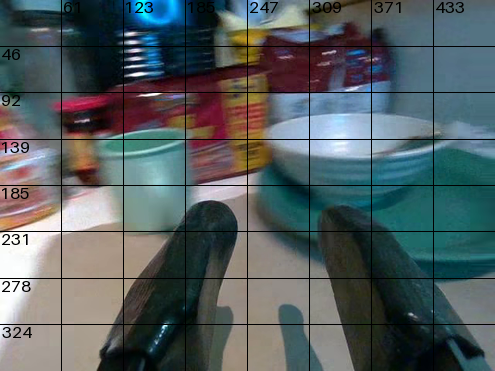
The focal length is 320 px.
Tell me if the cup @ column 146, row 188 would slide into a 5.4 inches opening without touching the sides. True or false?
True.
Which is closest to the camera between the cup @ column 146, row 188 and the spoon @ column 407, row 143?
The cup.
